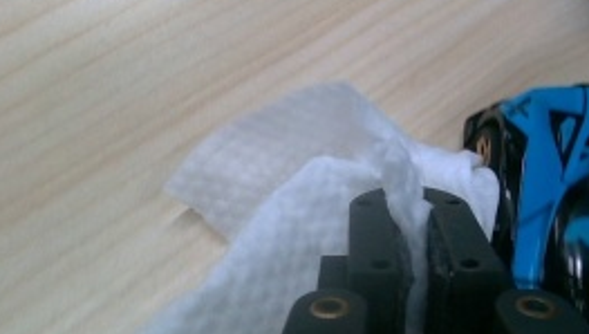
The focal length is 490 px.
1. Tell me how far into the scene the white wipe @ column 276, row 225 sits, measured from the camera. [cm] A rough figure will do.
10 centimetres
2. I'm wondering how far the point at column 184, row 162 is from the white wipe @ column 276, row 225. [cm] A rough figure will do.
3 centimetres
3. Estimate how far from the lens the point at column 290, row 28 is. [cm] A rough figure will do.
15 centimetres
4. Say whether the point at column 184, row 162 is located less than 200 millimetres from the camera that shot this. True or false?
true
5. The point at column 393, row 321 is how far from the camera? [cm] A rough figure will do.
7 centimetres
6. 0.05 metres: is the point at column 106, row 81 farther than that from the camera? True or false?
true
